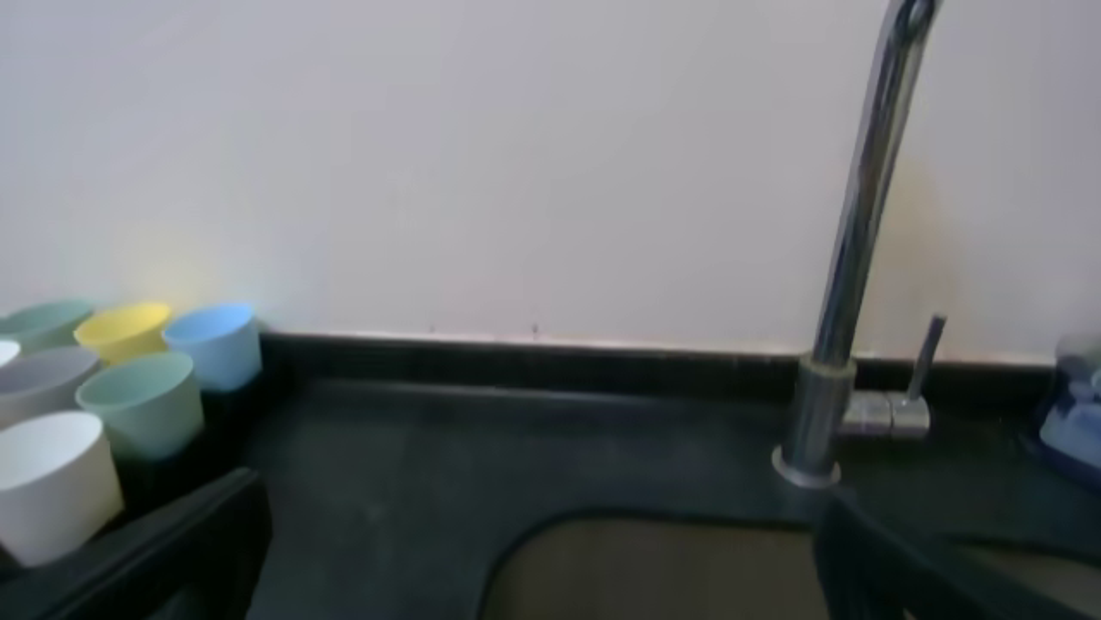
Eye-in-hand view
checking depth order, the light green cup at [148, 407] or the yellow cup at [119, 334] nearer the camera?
the light green cup
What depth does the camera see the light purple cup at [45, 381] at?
around 17.4 inches
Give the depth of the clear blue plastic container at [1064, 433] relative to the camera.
around 16.4 inches
